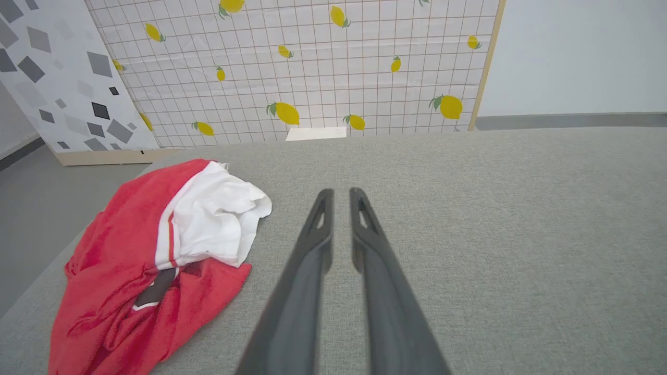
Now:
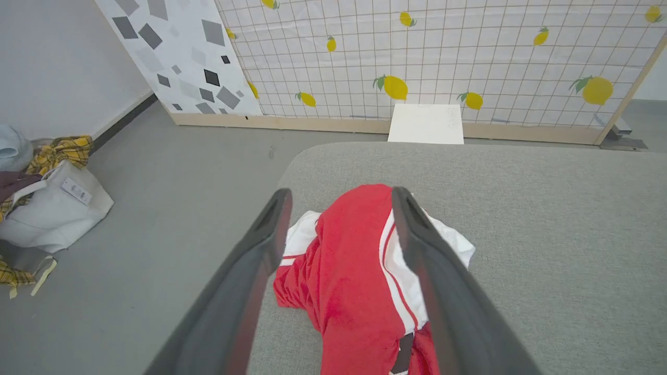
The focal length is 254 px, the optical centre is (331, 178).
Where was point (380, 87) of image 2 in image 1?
[273, 113]
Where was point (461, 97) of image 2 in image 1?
[346, 119]
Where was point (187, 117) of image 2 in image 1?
[75, 156]
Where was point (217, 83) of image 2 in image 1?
[106, 116]
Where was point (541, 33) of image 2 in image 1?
[395, 61]
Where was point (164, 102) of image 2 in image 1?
[48, 140]
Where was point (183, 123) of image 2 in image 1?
[71, 164]
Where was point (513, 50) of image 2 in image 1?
[376, 76]
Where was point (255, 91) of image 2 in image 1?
[149, 123]
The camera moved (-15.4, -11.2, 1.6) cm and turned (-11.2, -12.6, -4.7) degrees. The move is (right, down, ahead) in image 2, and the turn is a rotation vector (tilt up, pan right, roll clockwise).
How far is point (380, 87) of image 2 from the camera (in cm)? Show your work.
Match in image 1: (273, 113)
Lens distortion: small
Without the rotation = (273, 113) rotated by (11.2, 12.6, 4.7) degrees = (336, 56)
Parallax in x = 336 - 380 = -44 px
Pixels from centre = 336 - 331 = 5 px
Depth = (focal length * move right - pixels from centre * move ahead) / parallax = (254 * (-15.4) - 5 * 1.6) / (-44) = (-3911.6 - 8) / (-44) = -3919.6 / (-44) = 89.1 cm
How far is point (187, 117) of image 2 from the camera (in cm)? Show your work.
Match in image 1: (75, 156)
Lens distortion: too large to triangulate
Depth by eye: about 126.0 cm
